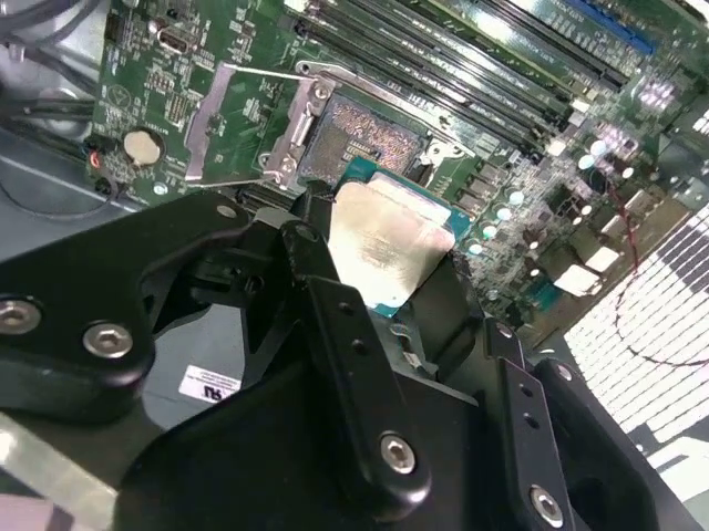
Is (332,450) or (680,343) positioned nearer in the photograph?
(332,450)

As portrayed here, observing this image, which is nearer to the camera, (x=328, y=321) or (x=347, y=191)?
(x=328, y=321)

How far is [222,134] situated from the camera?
24.7cm

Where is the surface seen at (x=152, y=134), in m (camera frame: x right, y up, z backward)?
(-0.112, 0.072, -0.245)

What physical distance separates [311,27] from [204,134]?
0.249ft

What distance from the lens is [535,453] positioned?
0.076 meters

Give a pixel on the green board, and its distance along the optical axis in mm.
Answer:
[167, 79], 230 mm

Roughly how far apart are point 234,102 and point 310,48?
5.1cm

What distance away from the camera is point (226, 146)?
9.87 inches

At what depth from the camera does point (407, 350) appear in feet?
0.967

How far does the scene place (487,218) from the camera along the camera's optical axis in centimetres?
27.4

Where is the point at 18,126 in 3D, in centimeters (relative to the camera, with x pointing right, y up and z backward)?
(-20.1, 8.3, -26.2)

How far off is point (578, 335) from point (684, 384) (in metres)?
0.070

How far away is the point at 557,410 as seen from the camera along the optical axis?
10.3 centimetres

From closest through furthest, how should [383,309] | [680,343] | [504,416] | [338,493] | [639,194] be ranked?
1. [338,493]
2. [504,416]
3. [383,309]
4. [680,343]
5. [639,194]

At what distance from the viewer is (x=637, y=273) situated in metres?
0.246

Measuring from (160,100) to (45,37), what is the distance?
6.7 cm

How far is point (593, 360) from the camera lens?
252mm
